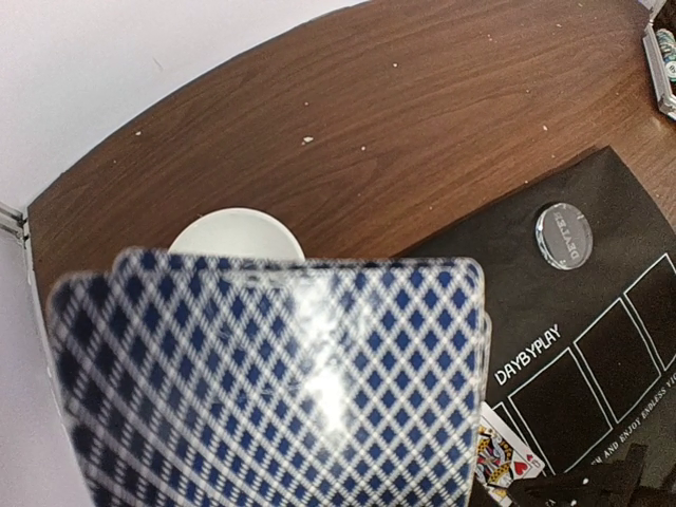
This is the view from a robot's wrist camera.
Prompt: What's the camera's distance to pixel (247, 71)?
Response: 365 mm

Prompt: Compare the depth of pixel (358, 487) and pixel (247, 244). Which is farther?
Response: Pixel (247, 244)

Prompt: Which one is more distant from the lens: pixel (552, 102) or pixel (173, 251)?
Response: Pixel (552, 102)

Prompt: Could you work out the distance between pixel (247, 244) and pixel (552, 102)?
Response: 360 mm

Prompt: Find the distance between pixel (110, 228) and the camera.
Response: 319 mm

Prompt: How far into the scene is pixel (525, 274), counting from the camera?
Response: 277 mm

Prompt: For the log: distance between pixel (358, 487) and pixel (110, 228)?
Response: 377 mm

